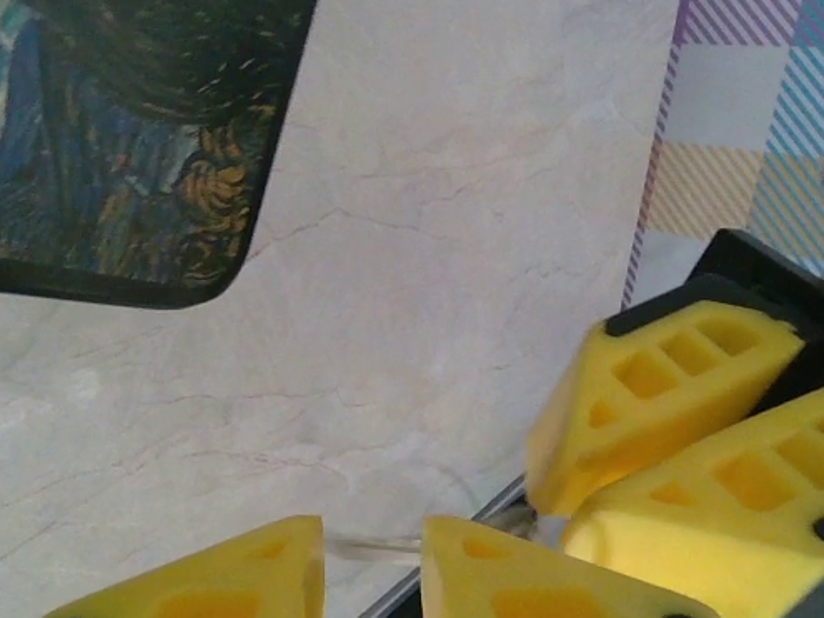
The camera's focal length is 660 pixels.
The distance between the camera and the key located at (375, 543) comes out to 36.3 cm.
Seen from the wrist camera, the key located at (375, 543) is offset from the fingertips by 0.4 cm to the right.
